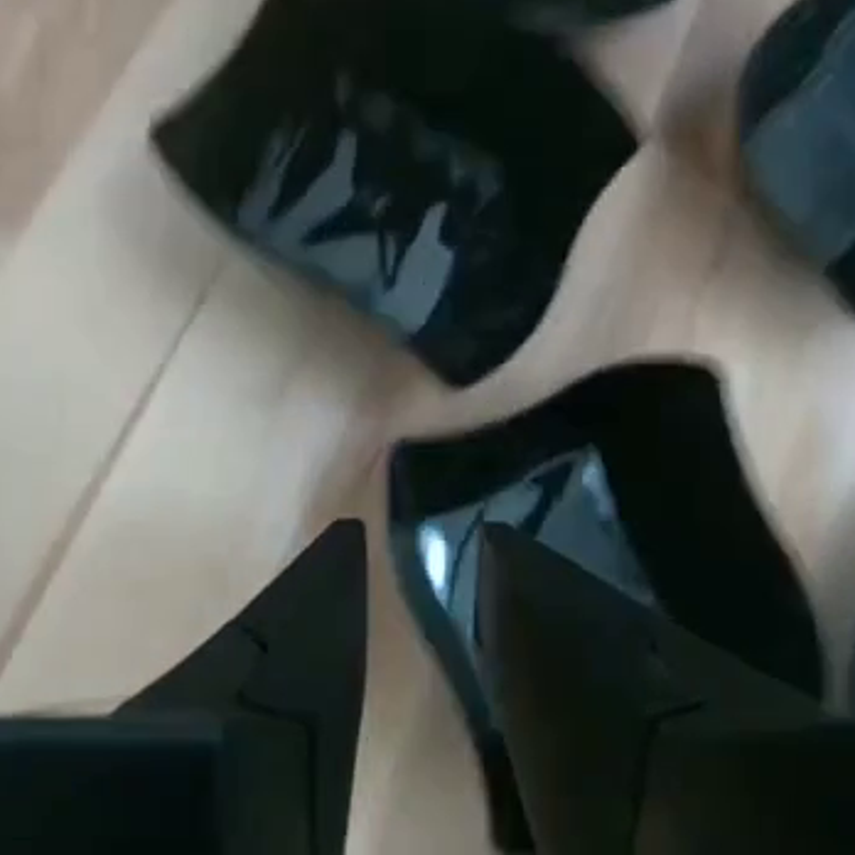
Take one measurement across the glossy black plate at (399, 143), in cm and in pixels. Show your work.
Actual size ≈ 8.8 cm
Edges: (243, 37), (565, 253)
Size in the image = √((565 − 243)² + (253 − 37)²) = 388 px
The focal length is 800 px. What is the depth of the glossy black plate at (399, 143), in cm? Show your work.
Distance from the camera = focal length × actual size / size in the image = 800 × 8.8 / 388 = 18.1 cm
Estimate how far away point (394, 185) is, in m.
0.181
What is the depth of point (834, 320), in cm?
24.2
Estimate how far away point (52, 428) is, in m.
0.182
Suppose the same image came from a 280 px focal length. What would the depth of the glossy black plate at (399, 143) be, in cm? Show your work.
Distance from the camera = focal length × actual size / size in the image = 280 × 8.8 / 388 = 6.4 cm
